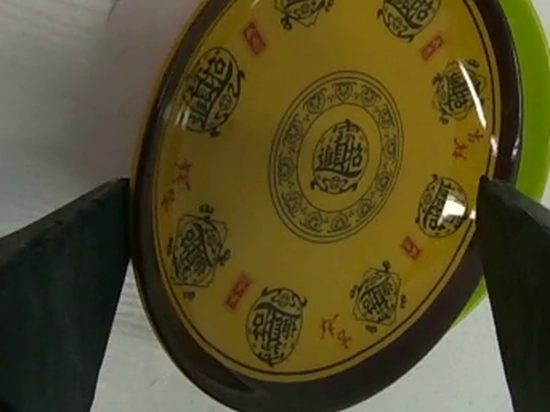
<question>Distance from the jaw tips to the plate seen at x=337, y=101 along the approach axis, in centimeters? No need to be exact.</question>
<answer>4</answer>
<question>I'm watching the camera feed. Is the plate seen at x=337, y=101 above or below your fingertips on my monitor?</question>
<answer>above</answer>
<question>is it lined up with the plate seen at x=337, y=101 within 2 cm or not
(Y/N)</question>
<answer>Y</answer>
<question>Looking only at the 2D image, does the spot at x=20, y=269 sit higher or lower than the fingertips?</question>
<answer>lower</answer>
